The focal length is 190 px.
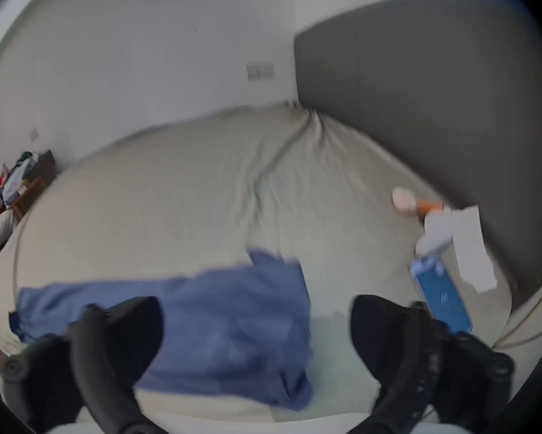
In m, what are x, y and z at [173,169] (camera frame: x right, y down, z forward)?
(-0.308, -0.151, 0.535)

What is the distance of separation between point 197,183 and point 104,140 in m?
1.348

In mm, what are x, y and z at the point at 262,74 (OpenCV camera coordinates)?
(-41, -956, 1029)

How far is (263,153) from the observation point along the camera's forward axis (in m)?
0.550

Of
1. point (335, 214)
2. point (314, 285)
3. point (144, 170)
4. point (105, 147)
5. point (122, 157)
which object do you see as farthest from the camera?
point (105, 147)

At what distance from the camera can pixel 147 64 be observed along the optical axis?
2.566 feet

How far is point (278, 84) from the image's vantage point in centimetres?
109.6

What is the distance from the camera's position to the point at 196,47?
80.8 cm

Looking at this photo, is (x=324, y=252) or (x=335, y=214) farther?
(x=335, y=214)

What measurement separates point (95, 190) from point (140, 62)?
3.195 feet

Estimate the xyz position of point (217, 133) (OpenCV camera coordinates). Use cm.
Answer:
(-23.3, -37.0, 76.1)

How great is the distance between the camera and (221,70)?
37.74 inches

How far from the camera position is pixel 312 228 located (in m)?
0.322

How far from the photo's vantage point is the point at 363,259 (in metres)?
0.269

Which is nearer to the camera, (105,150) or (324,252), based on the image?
(324,252)

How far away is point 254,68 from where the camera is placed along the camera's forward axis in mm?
991

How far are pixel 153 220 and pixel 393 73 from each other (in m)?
0.724

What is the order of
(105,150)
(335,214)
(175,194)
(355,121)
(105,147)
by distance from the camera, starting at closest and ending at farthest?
(335,214) → (175,194) → (355,121) → (105,150) → (105,147)

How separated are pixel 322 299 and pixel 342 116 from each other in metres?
0.749

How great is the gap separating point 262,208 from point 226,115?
3.007 feet

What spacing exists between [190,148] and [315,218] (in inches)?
22.67

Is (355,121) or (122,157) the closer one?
(355,121)

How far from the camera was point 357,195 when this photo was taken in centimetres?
37.7
